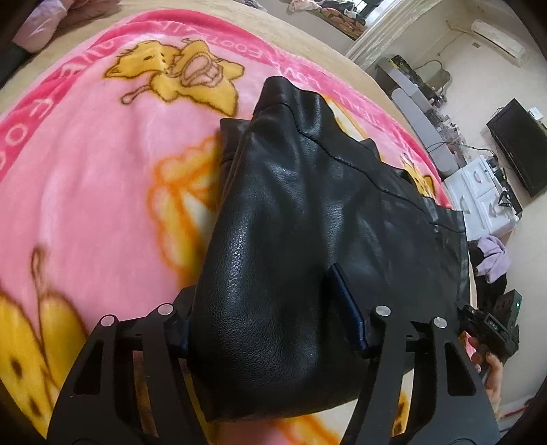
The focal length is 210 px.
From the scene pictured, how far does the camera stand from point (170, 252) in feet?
0.388

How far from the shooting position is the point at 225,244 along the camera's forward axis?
8.8 cm

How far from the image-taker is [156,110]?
0.521 feet

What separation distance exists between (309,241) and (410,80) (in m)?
3.001

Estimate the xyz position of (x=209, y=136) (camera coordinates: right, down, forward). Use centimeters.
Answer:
(-5.8, -7.5, 17.7)

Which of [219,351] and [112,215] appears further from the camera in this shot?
[112,215]

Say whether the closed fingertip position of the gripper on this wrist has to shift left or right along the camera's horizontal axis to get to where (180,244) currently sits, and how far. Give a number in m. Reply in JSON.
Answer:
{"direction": "left", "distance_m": 0.058}

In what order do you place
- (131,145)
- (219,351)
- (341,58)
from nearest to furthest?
1. (219,351)
2. (131,145)
3. (341,58)

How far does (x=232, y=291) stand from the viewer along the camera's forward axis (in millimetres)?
79

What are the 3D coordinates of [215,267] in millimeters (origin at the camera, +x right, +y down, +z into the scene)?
(-23, 20, 83)

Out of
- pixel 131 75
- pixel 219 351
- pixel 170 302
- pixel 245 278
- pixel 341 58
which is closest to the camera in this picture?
pixel 219 351

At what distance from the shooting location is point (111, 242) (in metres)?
0.101

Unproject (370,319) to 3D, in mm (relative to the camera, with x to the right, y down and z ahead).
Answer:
(37, 39, 68)

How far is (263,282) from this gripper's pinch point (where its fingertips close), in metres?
0.041

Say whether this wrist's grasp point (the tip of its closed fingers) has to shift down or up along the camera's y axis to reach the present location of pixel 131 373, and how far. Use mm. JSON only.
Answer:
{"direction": "down", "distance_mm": 24}

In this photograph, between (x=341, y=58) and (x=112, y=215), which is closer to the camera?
(x=112, y=215)

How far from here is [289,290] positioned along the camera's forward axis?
0.097 m

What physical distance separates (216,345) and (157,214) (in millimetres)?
95

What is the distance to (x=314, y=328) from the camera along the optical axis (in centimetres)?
9.3

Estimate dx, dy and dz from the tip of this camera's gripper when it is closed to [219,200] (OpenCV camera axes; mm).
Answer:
(-39, -48, 20)

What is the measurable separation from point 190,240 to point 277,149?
0.081 meters

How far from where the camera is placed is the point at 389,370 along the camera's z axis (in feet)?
0.137

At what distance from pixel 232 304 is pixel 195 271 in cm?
5.5

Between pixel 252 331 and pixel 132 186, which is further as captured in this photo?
pixel 132 186

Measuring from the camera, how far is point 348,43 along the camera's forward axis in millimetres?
1791

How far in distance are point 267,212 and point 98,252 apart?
106 mm

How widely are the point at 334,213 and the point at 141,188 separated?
0.138m
